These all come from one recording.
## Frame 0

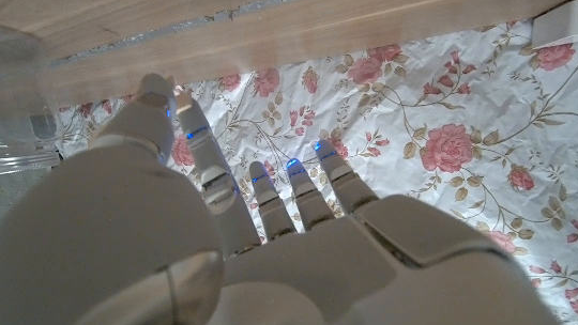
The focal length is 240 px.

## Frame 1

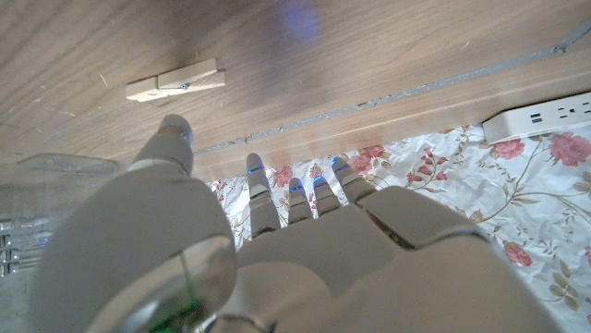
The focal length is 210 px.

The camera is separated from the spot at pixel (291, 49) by 15.0 centimetres.
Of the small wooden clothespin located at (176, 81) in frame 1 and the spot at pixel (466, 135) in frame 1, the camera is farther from the spot at pixel (466, 135) in frame 1.
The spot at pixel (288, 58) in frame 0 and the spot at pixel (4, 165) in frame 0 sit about 41.7 centimetres from each other.
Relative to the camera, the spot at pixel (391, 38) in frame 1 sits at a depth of 15.3 centimetres.
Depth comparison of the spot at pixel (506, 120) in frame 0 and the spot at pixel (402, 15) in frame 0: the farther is the spot at pixel (506, 120) in frame 0.
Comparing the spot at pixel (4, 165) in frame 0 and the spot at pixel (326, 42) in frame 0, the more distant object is the spot at pixel (326, 42) in frame 0.
